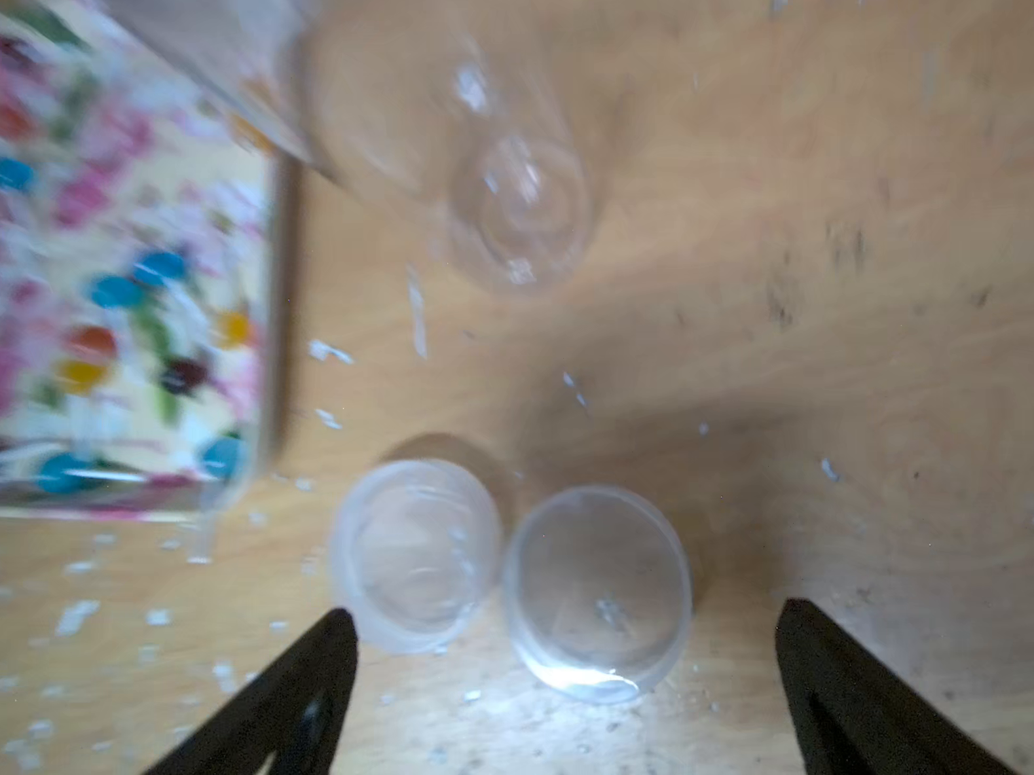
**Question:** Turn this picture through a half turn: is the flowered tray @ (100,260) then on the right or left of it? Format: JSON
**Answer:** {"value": "right"}

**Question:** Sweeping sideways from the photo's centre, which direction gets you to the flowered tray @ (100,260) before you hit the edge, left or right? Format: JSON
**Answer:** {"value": "left"}

